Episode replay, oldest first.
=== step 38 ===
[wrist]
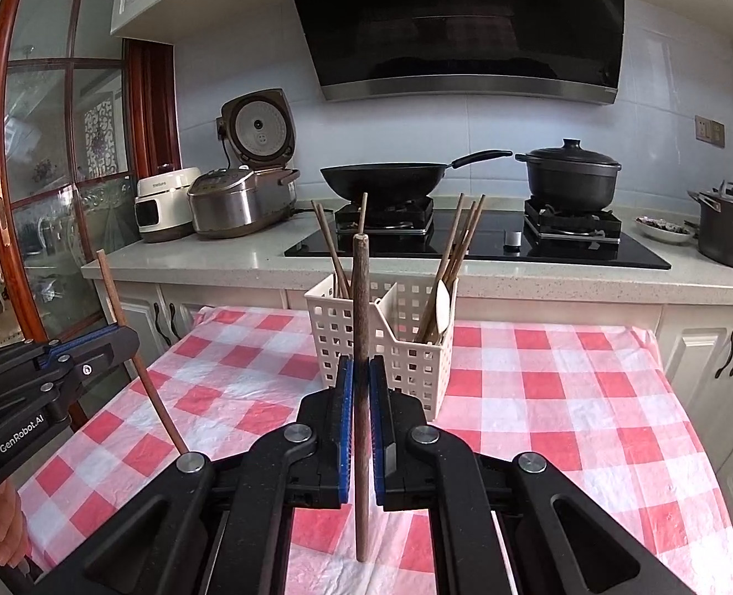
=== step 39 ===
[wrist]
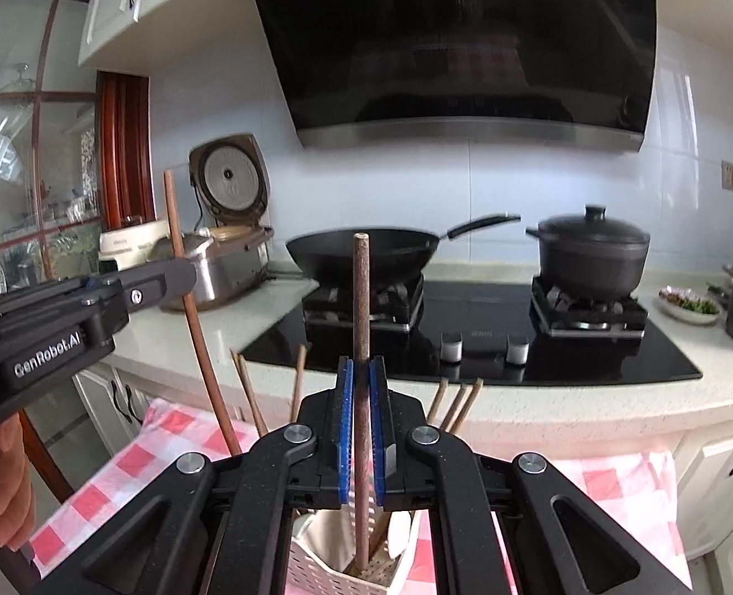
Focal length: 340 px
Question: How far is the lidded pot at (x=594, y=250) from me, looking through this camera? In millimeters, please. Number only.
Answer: 470

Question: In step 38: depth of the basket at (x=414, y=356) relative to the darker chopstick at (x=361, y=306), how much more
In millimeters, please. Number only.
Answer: 214

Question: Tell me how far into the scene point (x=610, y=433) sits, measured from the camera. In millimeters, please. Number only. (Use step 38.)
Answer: 299

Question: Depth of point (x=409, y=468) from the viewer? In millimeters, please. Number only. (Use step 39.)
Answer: 75

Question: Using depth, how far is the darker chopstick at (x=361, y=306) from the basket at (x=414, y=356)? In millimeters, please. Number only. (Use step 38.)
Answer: 227

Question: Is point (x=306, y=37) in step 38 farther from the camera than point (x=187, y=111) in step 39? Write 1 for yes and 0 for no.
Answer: 0

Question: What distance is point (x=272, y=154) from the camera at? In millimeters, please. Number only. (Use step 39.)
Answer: 962

